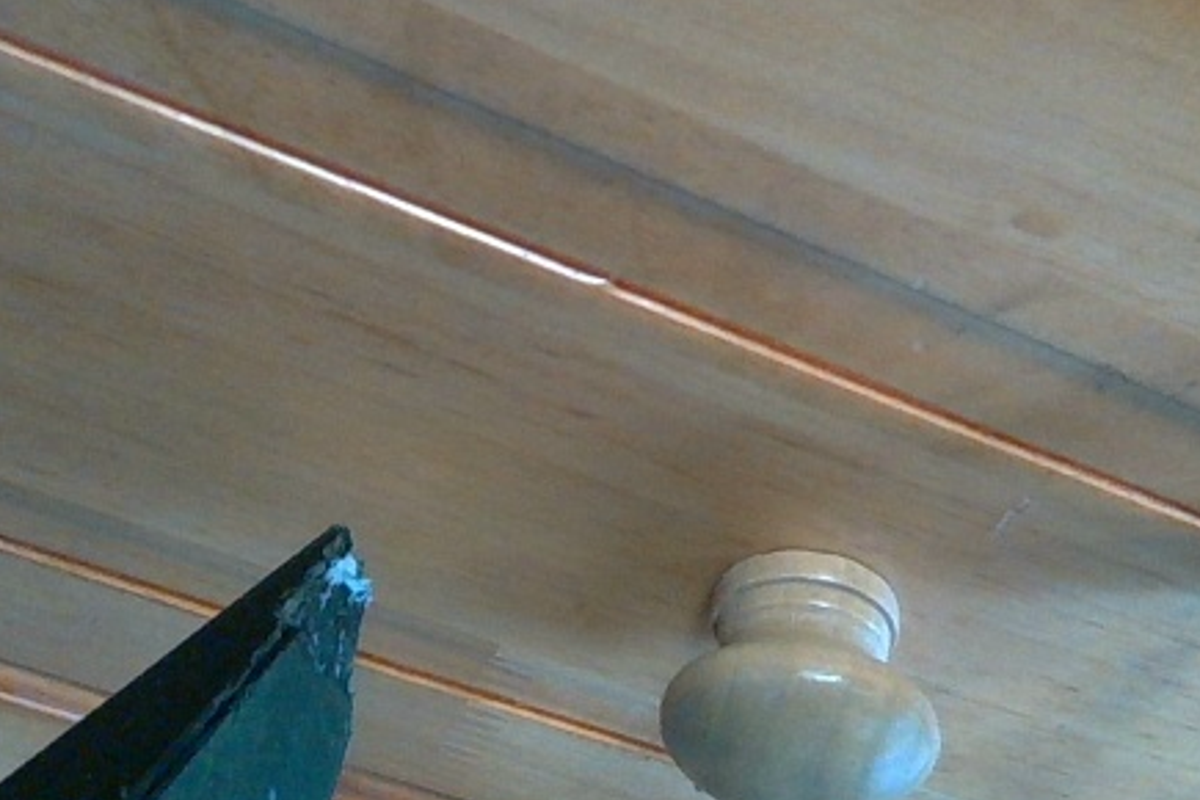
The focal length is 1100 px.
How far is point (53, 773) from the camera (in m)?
0.068
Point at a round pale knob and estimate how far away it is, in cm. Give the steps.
Pixel: (793, 726)
Edges: (721, 649), (937, 754)
Apparent span = sqrt((937 - 721)**2 + (754 - 649)**2) = 240 px
Actual span ~ 2.2 cm
Distance = focal length * actual span / apparent span = 1100 * 2.2 / 240 = 10.1 cm
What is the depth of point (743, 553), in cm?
10.9
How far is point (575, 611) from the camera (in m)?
0.119
